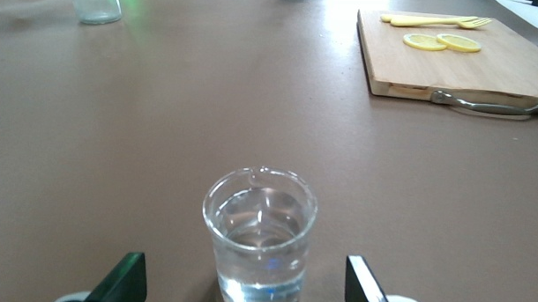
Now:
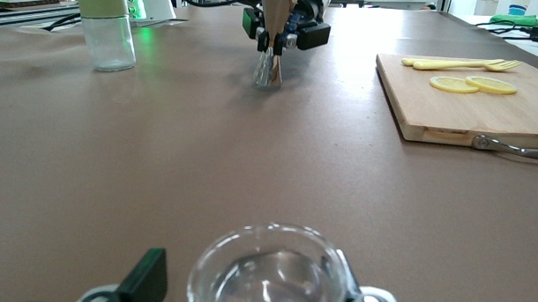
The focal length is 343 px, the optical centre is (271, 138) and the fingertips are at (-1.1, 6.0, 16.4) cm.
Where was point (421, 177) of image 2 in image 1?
[381, 128]
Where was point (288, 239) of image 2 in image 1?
[275, 180]
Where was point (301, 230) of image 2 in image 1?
[285, 173]
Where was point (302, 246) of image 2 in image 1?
[285, 185]
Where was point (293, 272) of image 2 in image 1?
[277, 203]
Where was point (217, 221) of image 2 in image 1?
[202, 177]
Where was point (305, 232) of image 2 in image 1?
[288, 175]
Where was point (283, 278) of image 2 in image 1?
[270, 207]
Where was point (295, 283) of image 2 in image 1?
[278, 211]
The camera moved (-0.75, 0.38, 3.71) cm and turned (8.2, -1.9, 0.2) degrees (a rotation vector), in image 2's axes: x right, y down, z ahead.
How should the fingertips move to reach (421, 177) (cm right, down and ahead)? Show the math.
Match in image 1: (381, 128)
Lens distortion: small
Without the rotation = (381, 128) rotated by (-8.2, 1.9, -0.2) degrees = (394, 177)
Shift in x = 394 - 421 = -27 px
Pixels from centre = 394 - 271 = 123 px
Depth = (focal length × move right - pixels from centre × move ahead) / shift = (343 × (-0.75) - 123 × 3.71) / (-27) = (-257.25 - 456.33) / (-27) = -713.58 / (-27) = 26.4 cm
Right of the camera = (x - centre x) × depth / focal length = (421 - 271) × 26.4 / 343 = 11.5 cm
Down from the camera = (y - centre y) × depth / focal length = (177 - 138) × 26.4 / 343 = 3.0 cm
From the fingertips = (right, down, depth) - fingertips = (11.5, 3.0, 26.4) - (-1.1, 6.0, 16.4) = (12.6, -3.0, 10.0) cm
Would the fingertips close on that exact spot? no
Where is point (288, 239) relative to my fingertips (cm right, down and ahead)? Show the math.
Match in image 1: (275, 180)
Lens distortion: small
Without the rotation = (275, 180) rotated by (-8.2, 1.9, -0.2) degrees = (287, 231)
Shift in y = 231 - 239 = -8 px, too small to triangulate
Depth by eye ≈ 16.4 cm
Right of the camera = (x - centre x) × depth / focal length = (288 - 271) × 16.4 / 343 = 0.8 cm
Down from the camera = (y - centre y) × depth / focal length = (239 - 138) × 16.4 / 343 = 4.8 cm
From the fingertips = (right, down, depth) - fingertips = (0.8, 4.8, 16.4) - (-1.1, 6.0, 16.4) = (1.9, -1.2, 0.0) cm
Would the fingertips close on that exact spot? maybe
